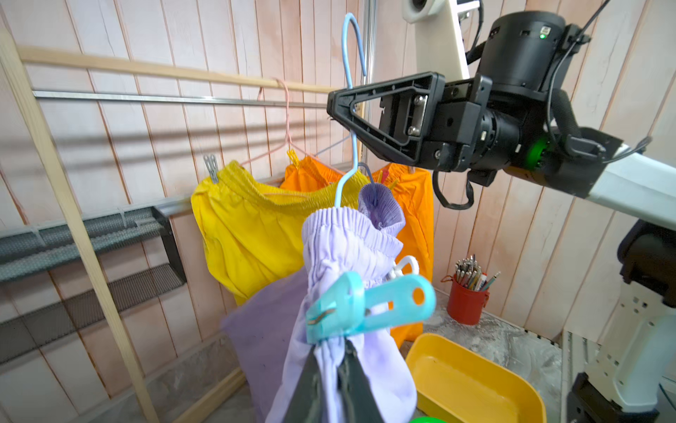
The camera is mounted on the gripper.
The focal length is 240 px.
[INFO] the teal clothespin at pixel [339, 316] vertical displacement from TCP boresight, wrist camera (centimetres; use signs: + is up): +2.0
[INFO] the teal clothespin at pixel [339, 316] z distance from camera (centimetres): 8.5
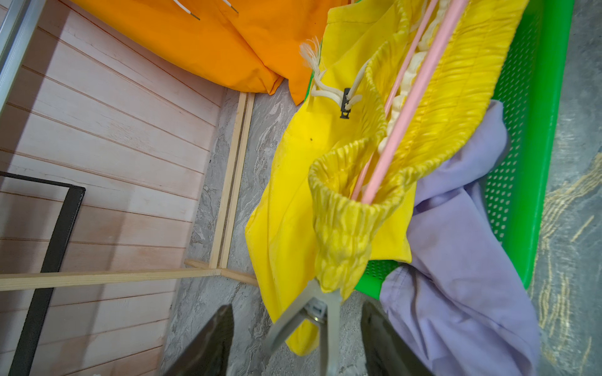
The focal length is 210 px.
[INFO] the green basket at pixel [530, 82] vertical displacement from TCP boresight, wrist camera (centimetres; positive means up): +8.5
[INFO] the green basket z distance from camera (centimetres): 19.9
